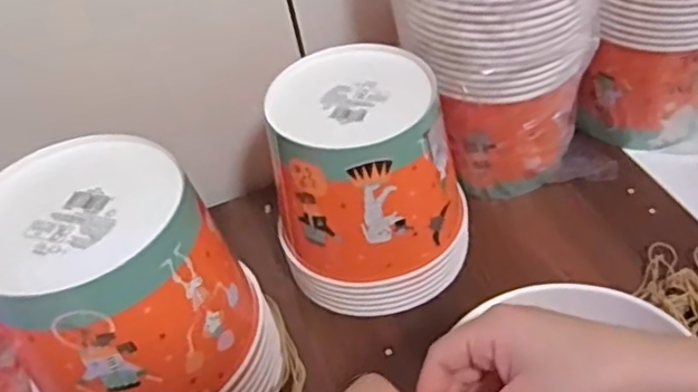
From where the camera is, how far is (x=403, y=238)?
52.2cm

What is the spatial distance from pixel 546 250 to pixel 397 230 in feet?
0.539

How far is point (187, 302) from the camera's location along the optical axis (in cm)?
42.4

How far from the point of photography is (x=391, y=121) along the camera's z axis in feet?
1.612

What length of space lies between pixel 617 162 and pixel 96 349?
1.587 feet

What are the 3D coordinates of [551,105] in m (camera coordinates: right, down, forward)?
(0.177, -0.079, 0.566)

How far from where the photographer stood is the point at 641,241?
578 millimetres

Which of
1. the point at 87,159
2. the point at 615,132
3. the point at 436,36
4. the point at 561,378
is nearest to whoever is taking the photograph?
the point at 561,378

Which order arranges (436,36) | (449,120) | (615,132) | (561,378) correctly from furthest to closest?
(615,132) > (449,120) > (436,36) > (561,378)

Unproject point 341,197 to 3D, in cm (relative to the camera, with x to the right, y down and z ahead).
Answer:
(-0.4, 0.1, 48.8)

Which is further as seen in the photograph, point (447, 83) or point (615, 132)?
point (615, 132)

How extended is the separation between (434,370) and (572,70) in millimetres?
324

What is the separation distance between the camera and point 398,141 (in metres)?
0.474

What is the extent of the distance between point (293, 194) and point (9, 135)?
25.4 cm

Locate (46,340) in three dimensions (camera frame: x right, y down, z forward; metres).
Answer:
(-0.168, 0.081, 0.404)

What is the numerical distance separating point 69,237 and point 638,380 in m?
0.326

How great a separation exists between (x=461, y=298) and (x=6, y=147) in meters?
0.401

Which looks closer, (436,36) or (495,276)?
(436,36)

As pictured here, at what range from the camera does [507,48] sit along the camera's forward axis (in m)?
0.491

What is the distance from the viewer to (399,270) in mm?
539

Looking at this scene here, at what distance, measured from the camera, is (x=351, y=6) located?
0.616 m

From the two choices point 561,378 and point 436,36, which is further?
point 436,36

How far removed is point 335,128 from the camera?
1.611 ft
